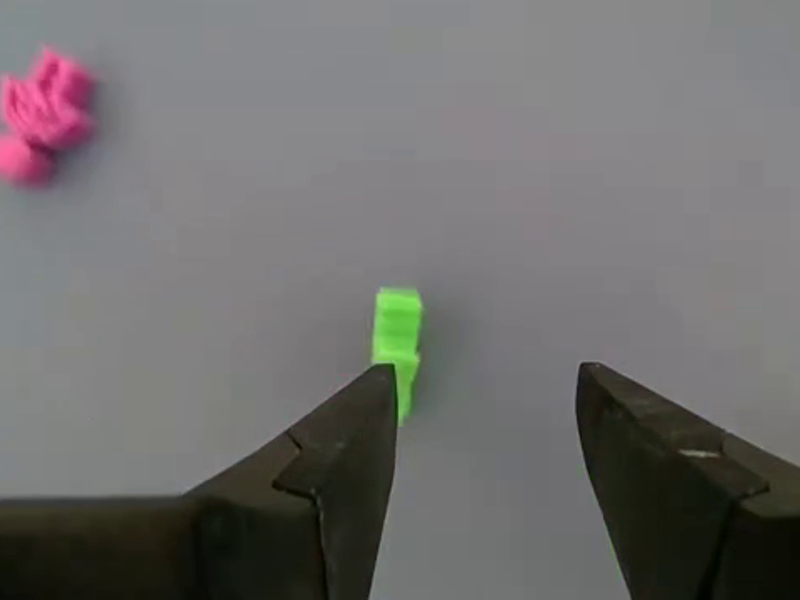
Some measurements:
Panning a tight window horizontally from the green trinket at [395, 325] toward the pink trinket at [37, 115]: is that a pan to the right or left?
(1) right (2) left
(2) left
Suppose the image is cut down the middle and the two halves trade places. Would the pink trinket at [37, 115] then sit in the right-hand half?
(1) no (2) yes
(2) yes
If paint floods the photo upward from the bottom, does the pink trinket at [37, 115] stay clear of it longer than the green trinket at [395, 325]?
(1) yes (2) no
(1) yes
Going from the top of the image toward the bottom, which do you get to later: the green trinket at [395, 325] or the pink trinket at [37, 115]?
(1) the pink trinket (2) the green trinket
(2) the green trinket
